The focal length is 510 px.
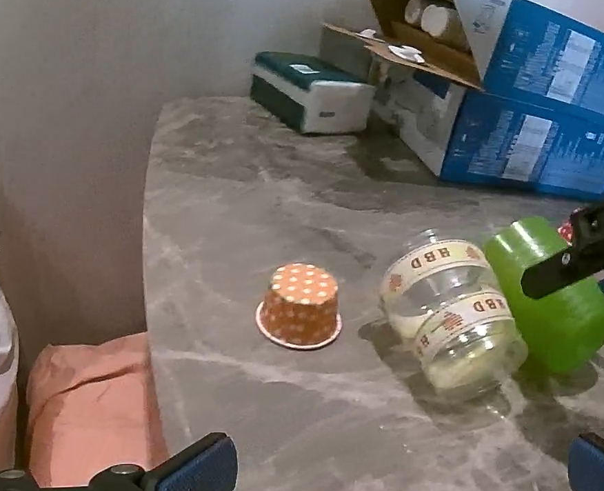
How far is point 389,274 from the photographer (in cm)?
26.2

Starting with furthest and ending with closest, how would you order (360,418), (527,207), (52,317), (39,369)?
1. (52,317)
2. (39,369)
3. (527,207)
4. (360,418)

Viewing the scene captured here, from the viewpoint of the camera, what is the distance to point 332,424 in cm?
23.4

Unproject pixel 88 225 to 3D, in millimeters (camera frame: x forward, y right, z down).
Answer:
(693, -307, -36)

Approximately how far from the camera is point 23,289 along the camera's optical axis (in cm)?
71.0

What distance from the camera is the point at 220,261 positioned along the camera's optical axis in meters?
0.334

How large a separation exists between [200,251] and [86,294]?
494 millimetres

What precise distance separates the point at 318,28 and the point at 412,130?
0.203 m

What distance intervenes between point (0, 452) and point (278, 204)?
0.419 meters

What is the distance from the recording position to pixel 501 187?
531mm

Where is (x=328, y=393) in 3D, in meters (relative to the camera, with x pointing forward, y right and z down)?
(0.250, 0.012, 0.073)

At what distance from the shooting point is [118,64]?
0.591m

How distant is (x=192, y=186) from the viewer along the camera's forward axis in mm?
417

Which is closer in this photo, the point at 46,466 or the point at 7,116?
the point at 46,466

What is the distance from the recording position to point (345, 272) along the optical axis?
344mm

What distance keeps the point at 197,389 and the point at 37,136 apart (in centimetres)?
51.9

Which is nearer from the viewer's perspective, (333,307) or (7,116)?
(333,307)

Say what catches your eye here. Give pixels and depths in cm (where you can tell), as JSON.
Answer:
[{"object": "orange dotted cup", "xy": [300, 305], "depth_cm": 26.7}, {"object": "green cup", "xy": [560, 307]}, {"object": "clear taped jar", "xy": [457, 321]}]
